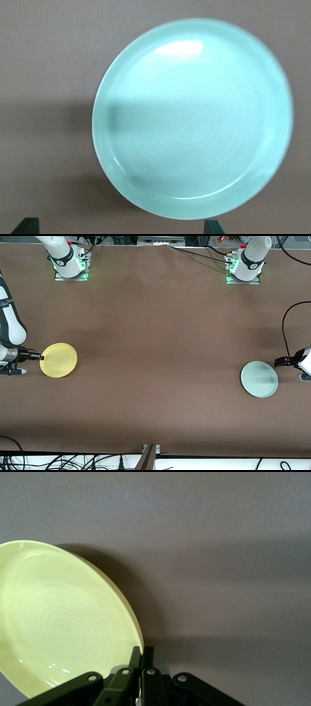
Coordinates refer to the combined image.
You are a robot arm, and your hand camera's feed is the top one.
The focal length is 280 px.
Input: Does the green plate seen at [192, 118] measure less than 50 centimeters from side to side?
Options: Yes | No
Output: Yes
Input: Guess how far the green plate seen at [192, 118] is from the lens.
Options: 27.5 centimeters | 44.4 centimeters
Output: 27.5 centimeters
